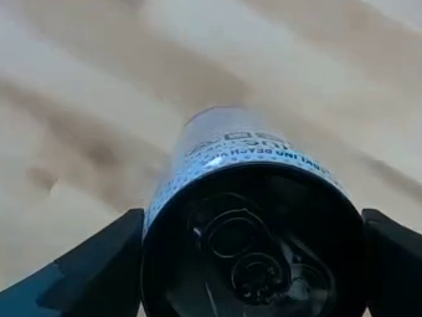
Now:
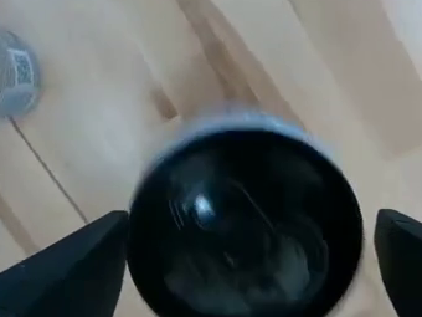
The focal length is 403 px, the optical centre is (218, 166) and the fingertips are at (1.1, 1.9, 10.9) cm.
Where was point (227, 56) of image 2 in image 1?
[66, 122]
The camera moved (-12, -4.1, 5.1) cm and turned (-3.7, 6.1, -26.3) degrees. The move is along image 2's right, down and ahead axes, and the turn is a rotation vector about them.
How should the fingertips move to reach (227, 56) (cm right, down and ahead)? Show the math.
Match in image 1: (66, 122)
Lens distortion: small
Corrected for the turn = (66, 122) rotated by (3.7, -6.1, 26.3) degrees = (58, 17)
Shift in x = 58 - 227 = -169 px
Pixels from centre = 58 - 218 = -160 px
Depth = (focal length * move right - pixels from centre * move ahead) / shift = (403 * (-12) - (-160) * 5.1) / (-169) = (-4836 - (-816)) / (-169) = -4020 / (-169) = 23.8 cm
Right of the camera = (x - centre x) * depth / focal length = (227 - 218) * 23.8 / 403 = 0.5 cm
Down from the camera = (y - centre y) * depth / focal length = (56 - 166) * 23.8 / 403 = -6.5 cm
From the fingertips = (right, down, depth) - fingertips = (0.5, -6.5, 23.8) - (1.1, 1.9, 10.9) = (-0.6, -8.4, 12.9) cm
Would the fingertips close on that exact spot? no
